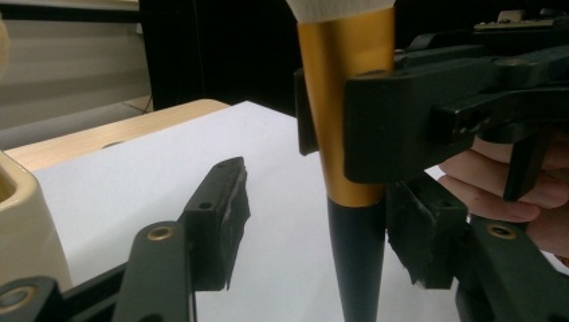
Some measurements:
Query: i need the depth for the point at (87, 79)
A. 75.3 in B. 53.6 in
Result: B
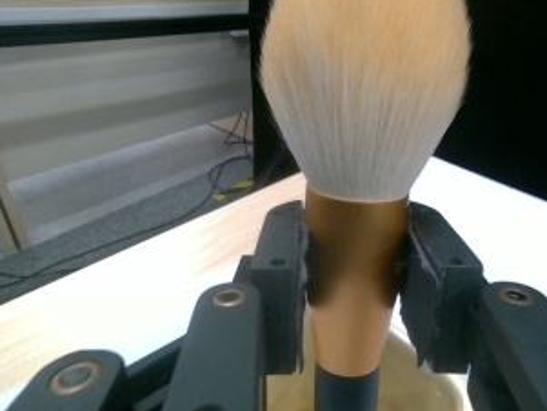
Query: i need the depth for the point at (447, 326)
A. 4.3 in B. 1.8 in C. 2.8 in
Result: C
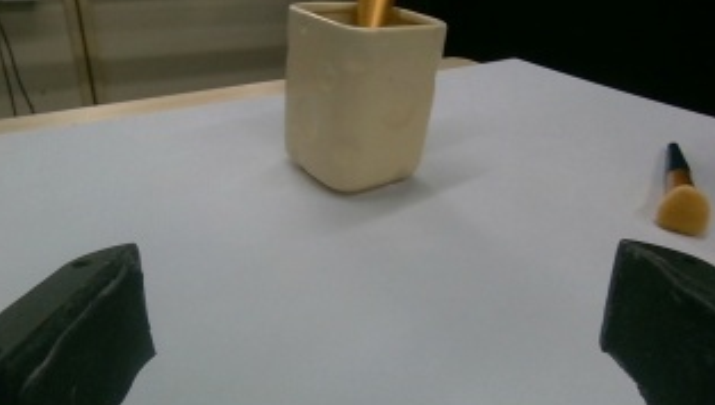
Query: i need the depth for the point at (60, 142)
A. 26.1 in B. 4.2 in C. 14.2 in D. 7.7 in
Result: C
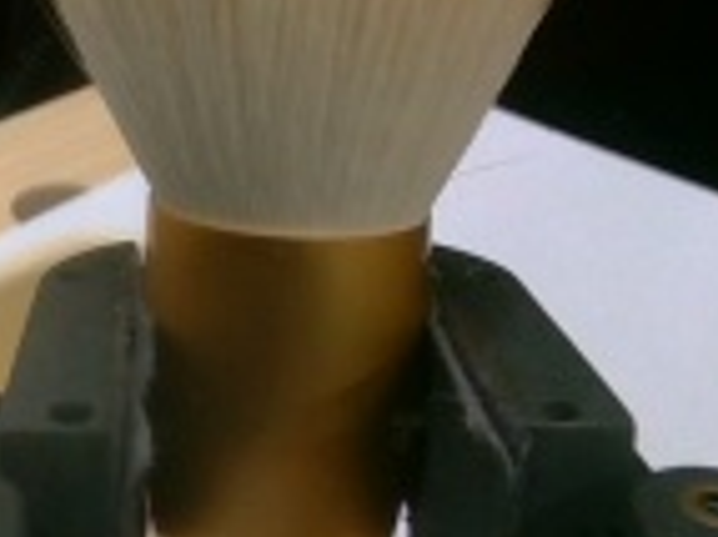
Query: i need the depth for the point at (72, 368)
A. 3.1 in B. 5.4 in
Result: A
